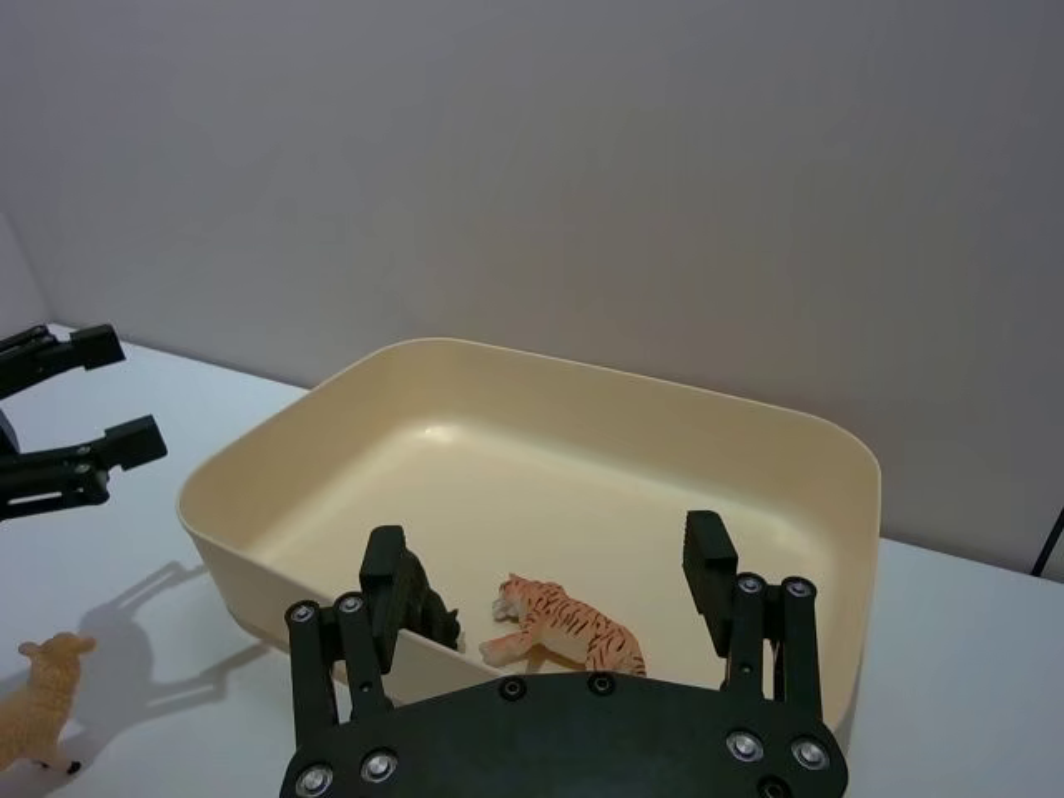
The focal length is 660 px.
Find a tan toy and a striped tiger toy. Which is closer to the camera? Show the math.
Tan toy: pixel (35, 714), depth ≈ 28.7 cm
Striped tiger toy: pixel (556, 622), depth ≈ 34.7 cm
Depths: 28.7 < 34.7
Closer to the camera: tan toy
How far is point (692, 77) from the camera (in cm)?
36.3
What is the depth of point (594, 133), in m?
0.401
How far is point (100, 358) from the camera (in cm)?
31.9
